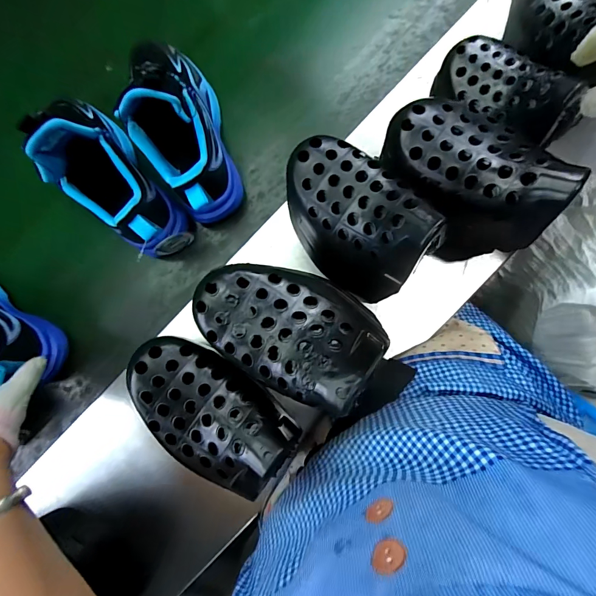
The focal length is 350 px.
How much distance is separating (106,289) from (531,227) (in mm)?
496

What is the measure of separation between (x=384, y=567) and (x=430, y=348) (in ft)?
0.877

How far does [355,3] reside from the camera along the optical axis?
0.515 meters

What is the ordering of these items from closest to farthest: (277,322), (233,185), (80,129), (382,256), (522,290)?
(277,322) < (382,256) < (80,129) < (233,185) < (522,290)

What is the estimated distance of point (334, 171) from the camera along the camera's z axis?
12.04 inches

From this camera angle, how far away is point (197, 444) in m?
0.267

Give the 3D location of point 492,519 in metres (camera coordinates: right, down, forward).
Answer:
(0.091, 0.104, 0.165)

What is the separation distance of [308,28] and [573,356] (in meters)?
0.589

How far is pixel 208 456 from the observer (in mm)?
265

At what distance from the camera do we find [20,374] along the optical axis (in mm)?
365

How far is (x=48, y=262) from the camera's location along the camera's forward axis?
0.542 m

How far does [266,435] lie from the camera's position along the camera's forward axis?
24.9 cm

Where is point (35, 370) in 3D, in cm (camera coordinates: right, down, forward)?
(-28.2, 7.8, 37.7)

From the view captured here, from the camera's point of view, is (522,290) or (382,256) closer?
(382,256)

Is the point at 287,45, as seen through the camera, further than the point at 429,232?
Yes

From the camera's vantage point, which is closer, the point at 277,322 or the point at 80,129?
the point at 277,322

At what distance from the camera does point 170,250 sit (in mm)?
424

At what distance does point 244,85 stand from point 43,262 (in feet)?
1.315

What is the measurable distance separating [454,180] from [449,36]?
27.6 cm

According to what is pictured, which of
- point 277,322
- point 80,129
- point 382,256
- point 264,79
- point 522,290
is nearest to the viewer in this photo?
point 277,322

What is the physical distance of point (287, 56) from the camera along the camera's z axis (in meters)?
0.501

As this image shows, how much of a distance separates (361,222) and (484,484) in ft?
0.673

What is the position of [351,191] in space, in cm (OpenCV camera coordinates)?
(4.6, -9.2, 30.3)
